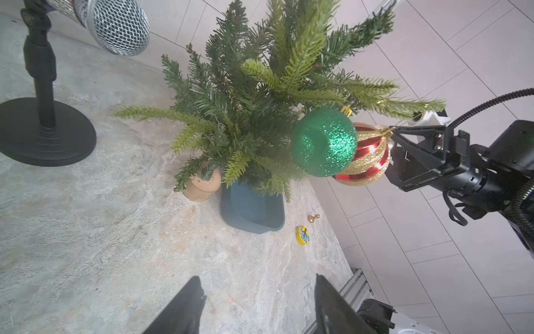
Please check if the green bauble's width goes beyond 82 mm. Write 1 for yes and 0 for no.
0
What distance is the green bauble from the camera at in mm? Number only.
146
